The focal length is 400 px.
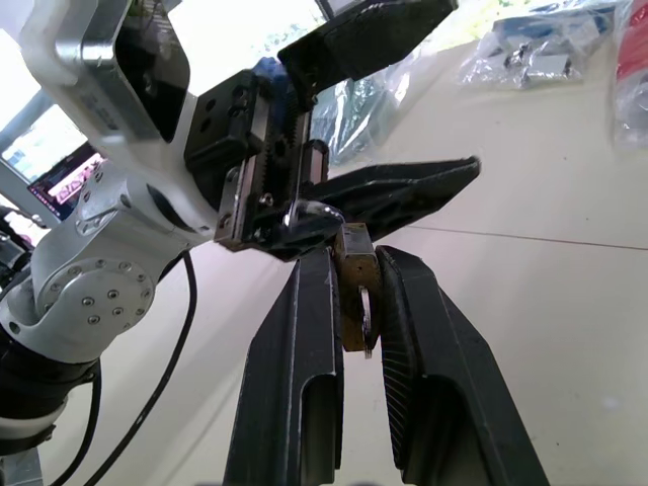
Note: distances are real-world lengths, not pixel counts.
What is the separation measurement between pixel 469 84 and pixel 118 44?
445mm

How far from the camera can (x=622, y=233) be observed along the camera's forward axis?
9.75 inches

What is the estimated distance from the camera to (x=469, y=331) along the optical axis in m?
0.068

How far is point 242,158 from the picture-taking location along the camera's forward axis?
138 millimetres

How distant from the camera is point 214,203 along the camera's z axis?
0.158m

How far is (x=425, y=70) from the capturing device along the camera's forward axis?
549mm

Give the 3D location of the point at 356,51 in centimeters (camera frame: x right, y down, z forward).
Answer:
(1.5, -7.6, 15.7)

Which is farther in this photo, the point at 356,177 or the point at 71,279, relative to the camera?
the point at 71,279

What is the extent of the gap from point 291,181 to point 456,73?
43.2 cm

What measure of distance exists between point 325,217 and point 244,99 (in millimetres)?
53

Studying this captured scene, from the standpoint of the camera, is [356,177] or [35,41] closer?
[35,41]

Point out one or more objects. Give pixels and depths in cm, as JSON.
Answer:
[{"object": "brass padlock", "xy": [356, 289], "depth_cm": 8.8}]

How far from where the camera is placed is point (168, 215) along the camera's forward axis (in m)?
0.172

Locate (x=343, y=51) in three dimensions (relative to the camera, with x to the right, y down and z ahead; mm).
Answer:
(10, -77, 158)

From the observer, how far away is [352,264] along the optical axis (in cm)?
8.9

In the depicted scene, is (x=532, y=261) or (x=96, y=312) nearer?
(x=96, y=312)

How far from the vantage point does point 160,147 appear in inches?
5.05

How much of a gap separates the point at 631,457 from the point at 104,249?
244mm
